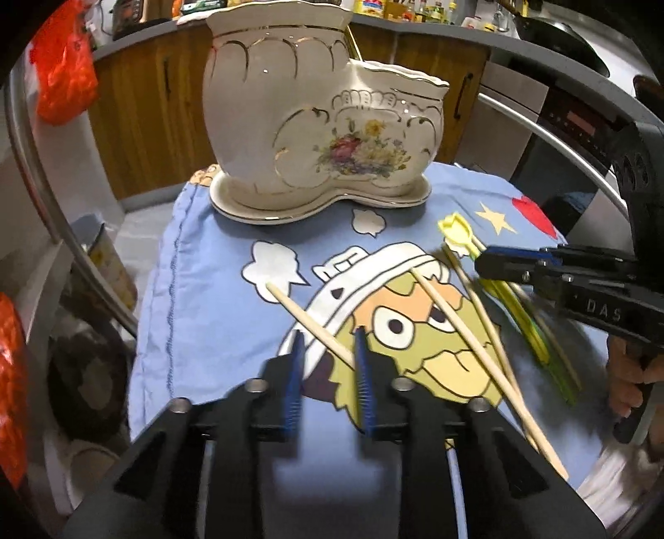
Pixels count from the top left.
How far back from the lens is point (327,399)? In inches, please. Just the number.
4.5

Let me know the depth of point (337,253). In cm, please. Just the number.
17.4

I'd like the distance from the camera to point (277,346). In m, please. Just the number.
0.128

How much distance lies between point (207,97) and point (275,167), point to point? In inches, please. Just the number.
2.4

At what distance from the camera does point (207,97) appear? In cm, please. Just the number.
10.3

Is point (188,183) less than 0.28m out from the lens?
yes

